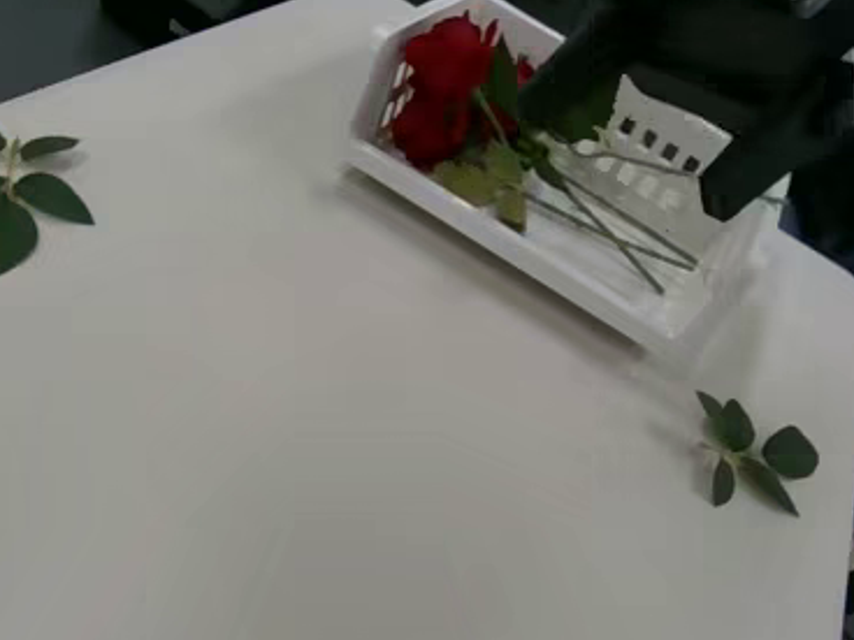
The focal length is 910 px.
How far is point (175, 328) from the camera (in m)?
0.60
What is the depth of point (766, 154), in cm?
34.7
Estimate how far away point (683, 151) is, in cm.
90.7
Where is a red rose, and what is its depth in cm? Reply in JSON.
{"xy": [423, 131], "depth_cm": 80.8}
